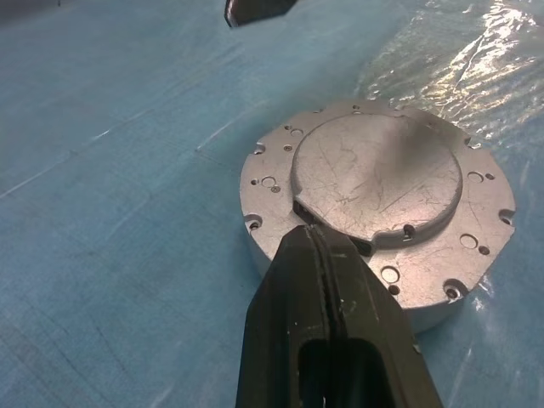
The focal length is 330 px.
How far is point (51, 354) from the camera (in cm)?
12.1
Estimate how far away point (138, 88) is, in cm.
23.8
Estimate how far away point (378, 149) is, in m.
0.125
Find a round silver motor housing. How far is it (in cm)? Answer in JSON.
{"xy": [399, 180], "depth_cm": 11.6}
